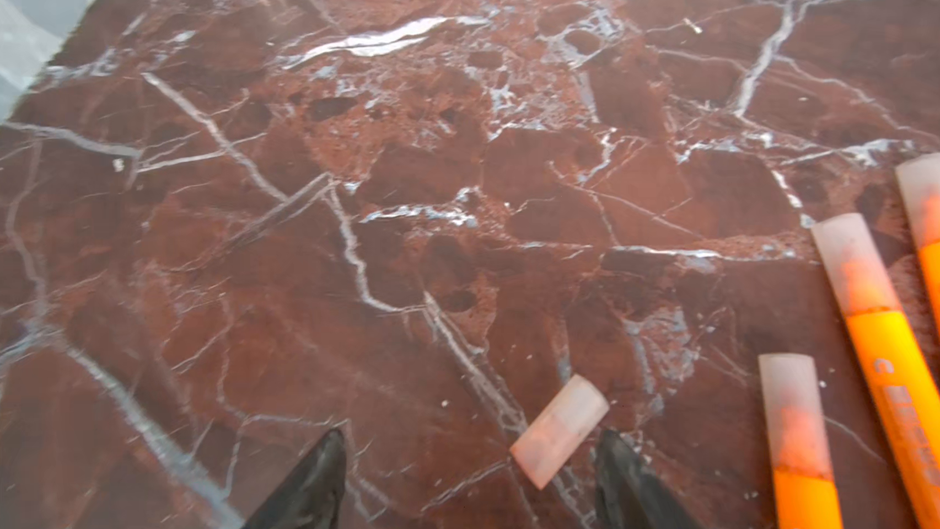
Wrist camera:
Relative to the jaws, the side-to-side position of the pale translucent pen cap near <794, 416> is 112 millimetres to the right.
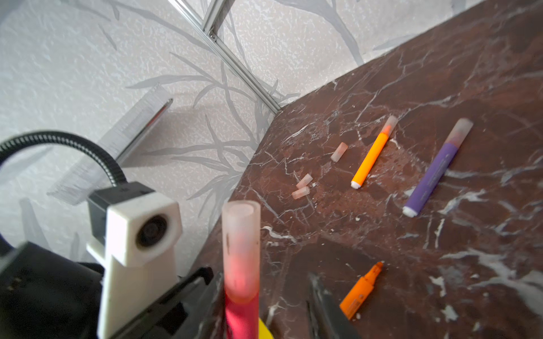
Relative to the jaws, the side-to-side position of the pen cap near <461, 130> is 246 millimetres to the right.
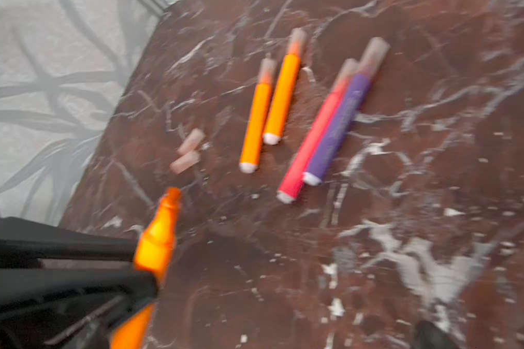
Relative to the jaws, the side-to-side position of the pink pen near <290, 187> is 33 millimetres to the right.
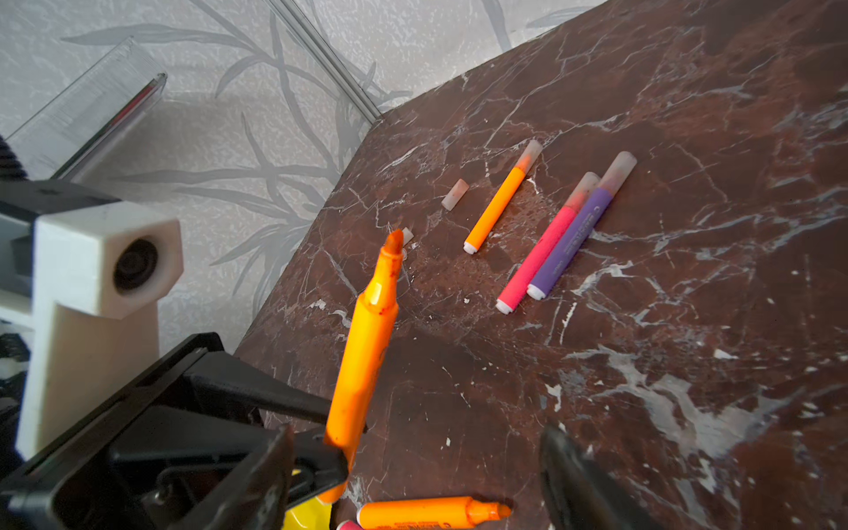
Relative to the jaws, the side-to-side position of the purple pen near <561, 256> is 119 millimetres to the right.
